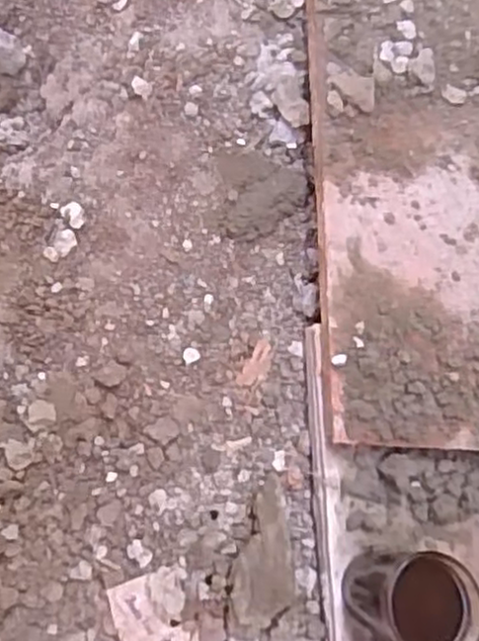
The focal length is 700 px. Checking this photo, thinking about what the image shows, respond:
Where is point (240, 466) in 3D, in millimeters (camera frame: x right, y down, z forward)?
(-2, 117, 618)

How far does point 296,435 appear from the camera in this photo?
0.63 m

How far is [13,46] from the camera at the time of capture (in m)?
0.70

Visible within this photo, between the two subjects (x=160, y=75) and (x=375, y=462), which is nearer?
(x=375, y=462)

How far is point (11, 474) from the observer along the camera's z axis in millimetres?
596

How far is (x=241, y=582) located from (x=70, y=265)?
297 mm

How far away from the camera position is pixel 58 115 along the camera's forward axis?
66.9 centimetres

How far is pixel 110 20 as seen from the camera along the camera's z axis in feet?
2.21

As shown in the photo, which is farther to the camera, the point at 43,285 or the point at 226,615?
the point at 43,285

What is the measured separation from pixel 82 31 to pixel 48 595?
0.52 m

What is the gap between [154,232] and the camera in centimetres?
65.0

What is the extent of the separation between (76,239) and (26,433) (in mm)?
176

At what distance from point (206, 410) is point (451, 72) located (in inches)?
15.30

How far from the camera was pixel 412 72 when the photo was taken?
0.65 m

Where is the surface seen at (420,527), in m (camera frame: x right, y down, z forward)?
(0.138, 0.156, 0.604)

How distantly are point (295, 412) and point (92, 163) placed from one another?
29.5cm

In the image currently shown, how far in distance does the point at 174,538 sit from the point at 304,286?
23.6 cm

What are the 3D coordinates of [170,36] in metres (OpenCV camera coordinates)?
(-0.069, -0.286, 0.664)

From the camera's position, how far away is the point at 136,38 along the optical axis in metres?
0.66

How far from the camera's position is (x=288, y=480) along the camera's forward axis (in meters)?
0.62

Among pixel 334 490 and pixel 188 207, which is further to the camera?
pixel 188 207
